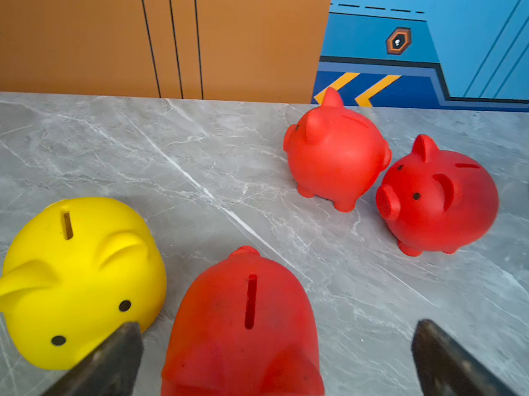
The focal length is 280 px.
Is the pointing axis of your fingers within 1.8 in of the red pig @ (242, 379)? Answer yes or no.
no
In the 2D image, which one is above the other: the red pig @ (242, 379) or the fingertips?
the fingertips
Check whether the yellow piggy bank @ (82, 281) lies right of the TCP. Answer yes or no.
no
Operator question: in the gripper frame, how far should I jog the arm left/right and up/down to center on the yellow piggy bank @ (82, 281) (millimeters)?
117 mm to the left, then 40 mm down
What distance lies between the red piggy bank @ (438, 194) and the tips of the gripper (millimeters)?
229 mm
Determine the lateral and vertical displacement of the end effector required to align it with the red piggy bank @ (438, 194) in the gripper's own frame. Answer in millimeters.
150 mm to the right, then 46 mm down
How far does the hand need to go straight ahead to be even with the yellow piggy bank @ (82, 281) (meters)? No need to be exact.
0.06 m
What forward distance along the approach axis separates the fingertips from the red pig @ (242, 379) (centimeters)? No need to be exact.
2 cm
